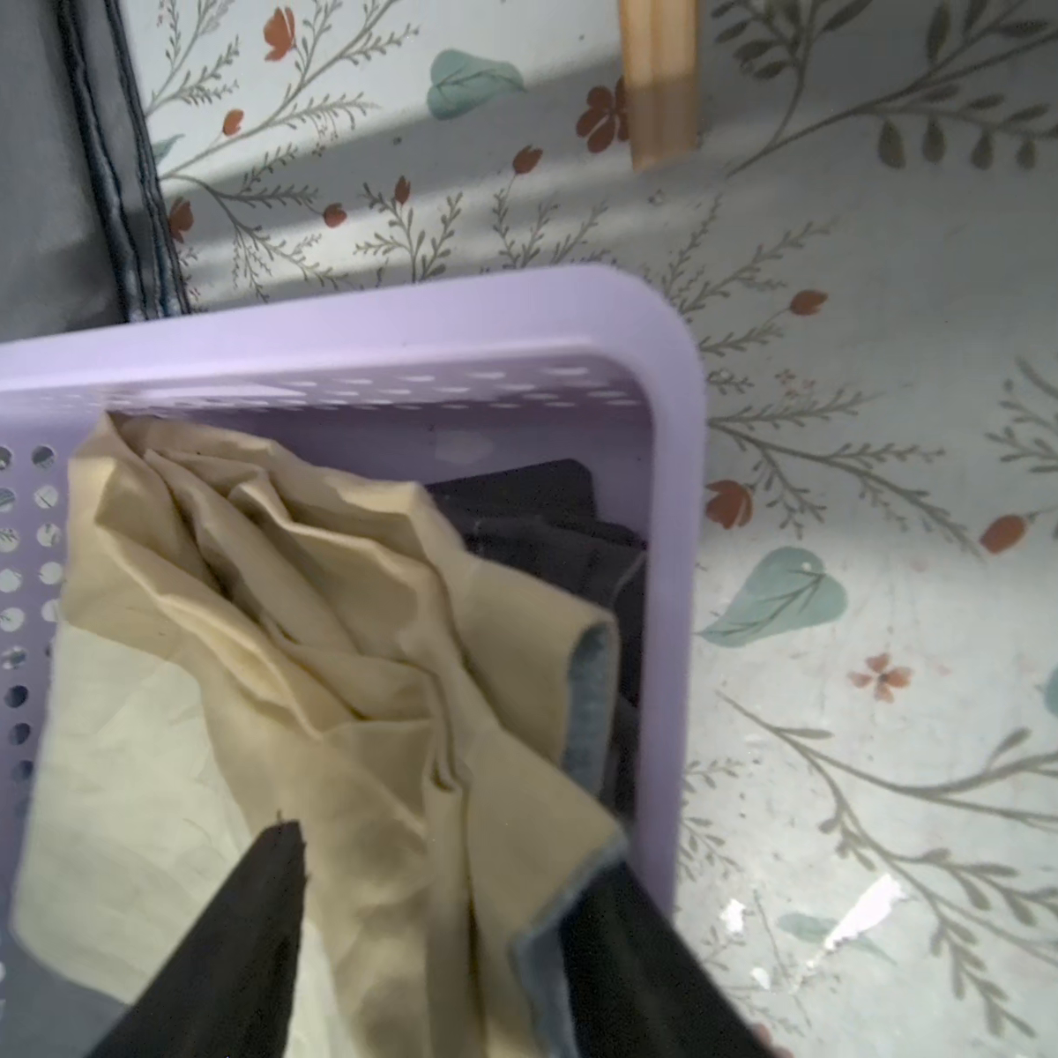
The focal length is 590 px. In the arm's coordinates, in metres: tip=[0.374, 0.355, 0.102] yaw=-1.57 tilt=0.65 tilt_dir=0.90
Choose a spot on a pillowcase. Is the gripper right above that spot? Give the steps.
Pillowcase: at (331, 642)
Where the gripper would land: (606, 687)
Offset right in the picture ≈ -0.044 m
Offset up in the picture ≈ 0.022 m
Picture right, in the arm's axes = (cos(yaw), sin(yaw)) = (cos(-1.57), sin(-1.57)) = (0.001, -1.000)
Picture up, in the arm's axes = (-sin(yaw), cos(yaw)) = (1.000, 0.001)
Move = offset right × picture right + offset up × picture up = -0.044 × (0.001, -1.000) + 0.022 × (1.000, 0.001) = (0.022, 0.044) m
Goal = tip + move = (0.374, 0.355) + (0.022, 0.044) = (0.396, 0.399) m
Distance to move = √(0.022² + 0.044²) = 0.049 m
Lined up (within 0.02 m)? 0.049 ≥ 0.02, so no
